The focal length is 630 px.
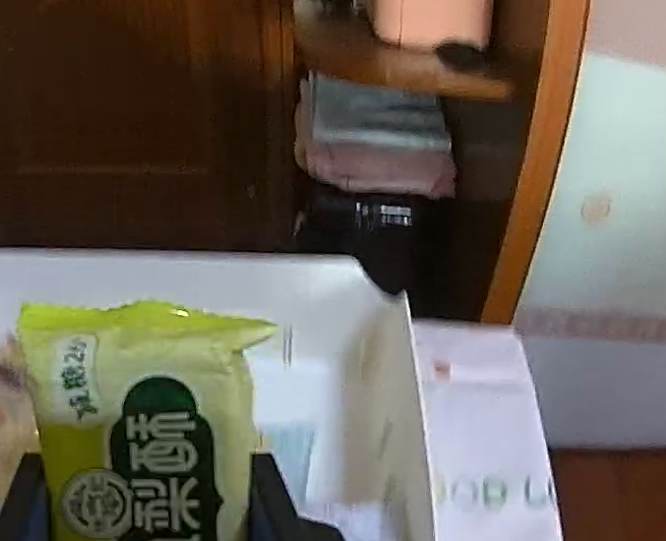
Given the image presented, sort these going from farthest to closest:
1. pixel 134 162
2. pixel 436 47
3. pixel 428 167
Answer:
1. pixel 134 162
2. pixel 428 167
3. pixel 436 47

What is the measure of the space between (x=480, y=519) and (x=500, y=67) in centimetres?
65.5

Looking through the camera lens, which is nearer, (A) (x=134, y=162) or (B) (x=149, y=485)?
(B) (x=149, y=485)

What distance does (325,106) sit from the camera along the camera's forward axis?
3.806ft

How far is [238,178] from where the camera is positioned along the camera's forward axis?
1.527 m

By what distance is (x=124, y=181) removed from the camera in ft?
4.998

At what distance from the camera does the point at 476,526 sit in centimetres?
34.4

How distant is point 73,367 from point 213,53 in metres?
1.340

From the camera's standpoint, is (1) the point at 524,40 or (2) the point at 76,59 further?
(2) the point at 76,59

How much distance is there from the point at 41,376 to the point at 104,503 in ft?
0.082

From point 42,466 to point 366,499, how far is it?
0.276 metres

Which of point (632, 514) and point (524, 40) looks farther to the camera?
point (632, 514)

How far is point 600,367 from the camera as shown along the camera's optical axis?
1.049 m

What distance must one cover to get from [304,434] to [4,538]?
310 millimetres

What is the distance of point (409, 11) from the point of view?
2.705 feet

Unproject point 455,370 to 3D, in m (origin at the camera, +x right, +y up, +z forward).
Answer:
(0.090, -0.070, 0.442)

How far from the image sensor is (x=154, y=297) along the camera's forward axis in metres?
0.387

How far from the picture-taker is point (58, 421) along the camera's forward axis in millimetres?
97

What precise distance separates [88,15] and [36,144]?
1.288 ft

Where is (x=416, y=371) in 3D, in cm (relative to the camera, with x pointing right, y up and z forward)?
(4.4, -5.1, 31.7)

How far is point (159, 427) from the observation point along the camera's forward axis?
100 mm

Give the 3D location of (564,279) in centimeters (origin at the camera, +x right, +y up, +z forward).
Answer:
(36.6, -0.8, 92.4)

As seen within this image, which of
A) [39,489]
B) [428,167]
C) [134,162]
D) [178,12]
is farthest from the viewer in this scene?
[134,162]
